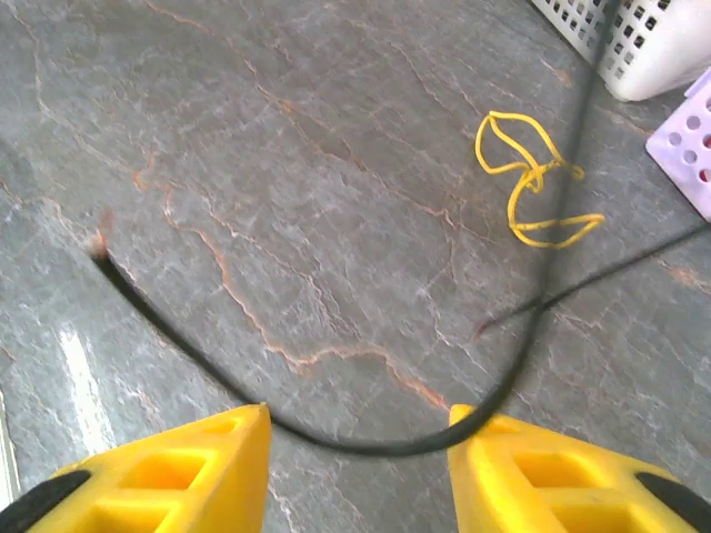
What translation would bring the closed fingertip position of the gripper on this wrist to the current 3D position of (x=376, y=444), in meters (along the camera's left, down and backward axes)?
(-0.007, 0.050, -0.109)

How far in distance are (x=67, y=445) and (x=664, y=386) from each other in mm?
295

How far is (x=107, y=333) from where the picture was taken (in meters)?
0.210

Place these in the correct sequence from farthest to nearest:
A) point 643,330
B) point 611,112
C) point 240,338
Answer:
point 611,112, point 643,330, point 240,338

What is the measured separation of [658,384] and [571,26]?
25.9cm

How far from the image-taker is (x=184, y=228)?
0.781 ft

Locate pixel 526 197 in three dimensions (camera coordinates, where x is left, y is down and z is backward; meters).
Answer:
(-0.105, -0.041, -0.273)

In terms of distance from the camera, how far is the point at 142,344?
0.210 m

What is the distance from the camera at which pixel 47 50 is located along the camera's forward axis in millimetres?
280

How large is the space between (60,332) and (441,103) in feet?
0.863

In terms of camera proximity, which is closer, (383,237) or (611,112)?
(383,237)

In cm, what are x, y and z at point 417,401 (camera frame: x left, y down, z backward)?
(-2.8, 6.8, -21.3)

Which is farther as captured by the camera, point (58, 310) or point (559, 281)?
point (559, 281)

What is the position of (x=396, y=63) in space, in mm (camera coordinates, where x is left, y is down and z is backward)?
(-26, -143, -310)

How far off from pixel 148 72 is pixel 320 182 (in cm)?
14.0

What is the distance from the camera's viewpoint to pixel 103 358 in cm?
20.5

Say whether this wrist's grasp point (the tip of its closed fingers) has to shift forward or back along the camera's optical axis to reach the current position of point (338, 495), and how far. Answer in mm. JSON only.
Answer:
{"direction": "forward", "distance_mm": 99}

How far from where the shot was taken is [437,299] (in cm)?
23.7

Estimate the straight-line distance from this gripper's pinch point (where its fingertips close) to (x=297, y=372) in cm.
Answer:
12.5

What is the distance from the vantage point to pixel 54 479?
62 mm

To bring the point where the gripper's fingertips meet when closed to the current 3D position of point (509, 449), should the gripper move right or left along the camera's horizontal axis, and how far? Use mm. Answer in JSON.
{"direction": "right", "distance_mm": 24}

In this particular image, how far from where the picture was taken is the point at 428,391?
216mm

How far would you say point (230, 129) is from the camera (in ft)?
0.884

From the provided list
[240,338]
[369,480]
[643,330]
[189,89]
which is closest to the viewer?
[369,480]

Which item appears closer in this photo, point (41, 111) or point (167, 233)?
point (167, 233)

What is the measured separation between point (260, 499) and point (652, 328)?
0.245 m

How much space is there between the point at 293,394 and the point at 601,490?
165 millimetres
